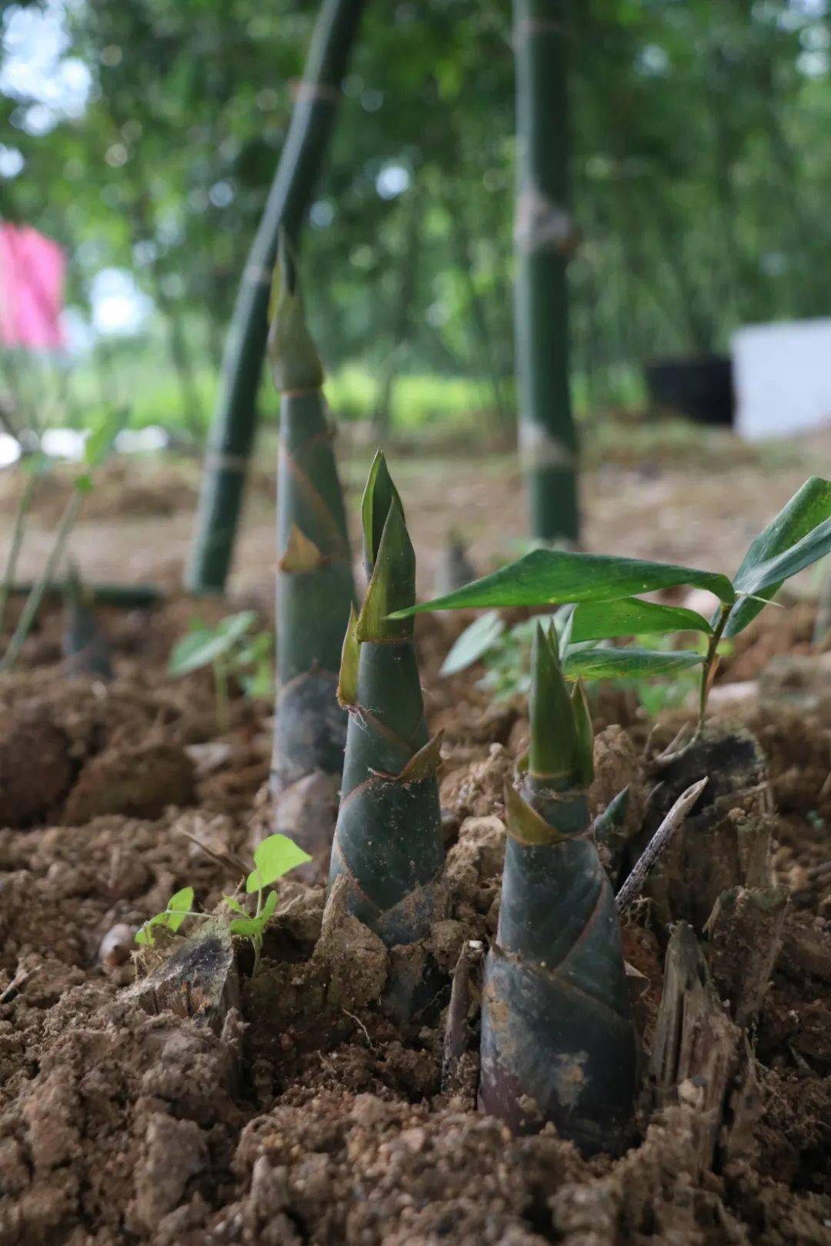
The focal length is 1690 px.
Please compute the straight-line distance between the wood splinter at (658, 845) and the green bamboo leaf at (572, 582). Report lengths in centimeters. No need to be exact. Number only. 16
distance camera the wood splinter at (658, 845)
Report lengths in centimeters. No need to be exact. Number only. 80
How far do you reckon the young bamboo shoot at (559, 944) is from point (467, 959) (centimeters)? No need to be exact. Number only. 7
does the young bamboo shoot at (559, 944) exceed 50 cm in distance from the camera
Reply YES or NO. YES
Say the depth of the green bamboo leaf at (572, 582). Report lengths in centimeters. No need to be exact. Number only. 71
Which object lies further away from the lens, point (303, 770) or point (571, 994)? point (303, 770)
